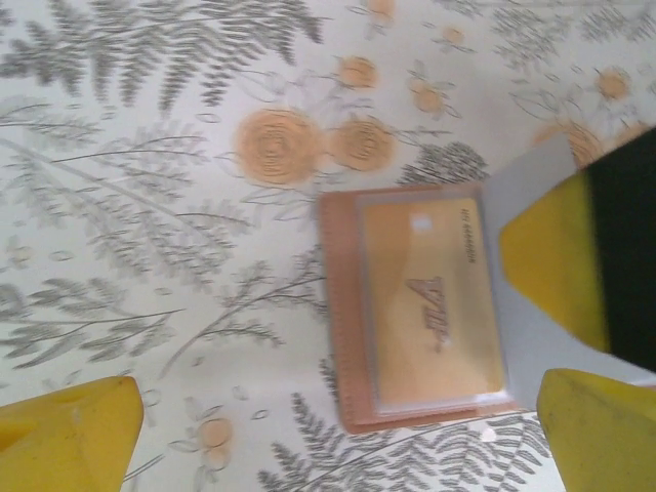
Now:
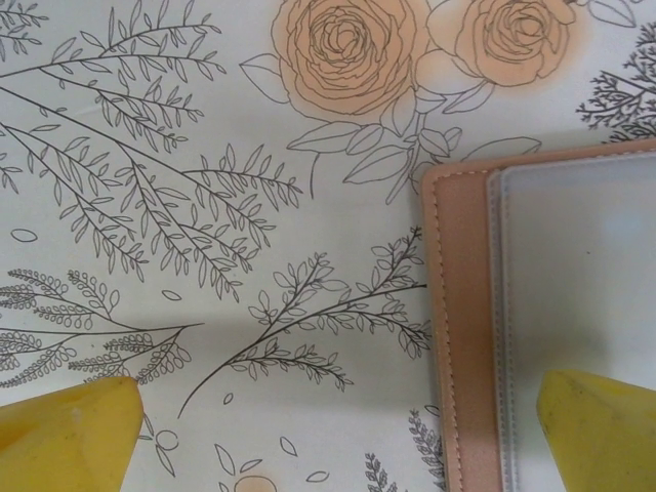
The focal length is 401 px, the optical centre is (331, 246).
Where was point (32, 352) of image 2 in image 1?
[53, 338]
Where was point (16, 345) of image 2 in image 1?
[41, 334]
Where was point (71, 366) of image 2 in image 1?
[82, 346]
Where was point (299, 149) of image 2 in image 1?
[248, 202]
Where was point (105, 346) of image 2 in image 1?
[111, 330]
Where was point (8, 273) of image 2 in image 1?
[44, 282]
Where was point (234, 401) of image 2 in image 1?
[203, 363]
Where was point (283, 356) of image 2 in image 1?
[237, 327]
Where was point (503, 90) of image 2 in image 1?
[359, 172]
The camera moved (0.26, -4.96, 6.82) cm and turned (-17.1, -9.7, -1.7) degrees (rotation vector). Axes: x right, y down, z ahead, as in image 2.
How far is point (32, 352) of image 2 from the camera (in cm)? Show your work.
Match in image 1: (53, 338)
Lens distortion: small
With the camera's turn undone = (53, 338) rotated by (17.1, 9.7, 1.7) degrees = (147, 207)
Shift in y = 207 - 352 = -145 px
Pixels from centre = 207 - 246 = -39 px
Depth = (focal length * move down - pixels from centre * move ahead) / shift = (401 * (-4.96) - (-39) * 6.82) / (-145) = (-1988.96 - (-265.98)) / (-145) = -1722.98 / (-145) = 11.9 cm
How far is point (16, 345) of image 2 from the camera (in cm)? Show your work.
Match in image 1: (41, 334)
Lens distortion: small
With the camera's turn undone = (41, 334) rotated by (17.1, 9.7, 1.7) degrees = (137, 203)
Shift in y = 203 - 345 = -142 px
Pixels from centre = 203 - 246 = -43 px
Depth = (focal length * move down - pixels from centre * move ahead) / shift = (401 * (-4.96) - (-43) * 6.82) / (-142) = (-1988.96 - (-293.26)) / (-142) = -1695.7 / (-142) = 11.9 cm
